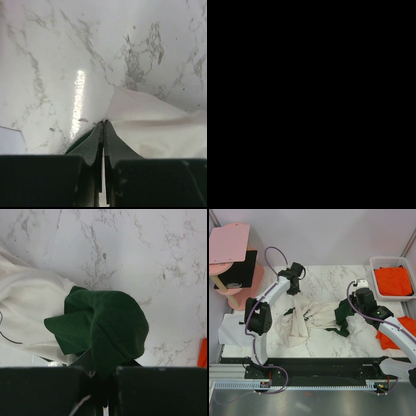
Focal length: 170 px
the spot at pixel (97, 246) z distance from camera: 353 mm.
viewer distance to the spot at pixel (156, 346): 325 mm.
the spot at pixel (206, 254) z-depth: 337 mm.
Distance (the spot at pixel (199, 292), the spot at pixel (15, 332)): 365 mm.
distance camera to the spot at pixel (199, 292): 330 mm.
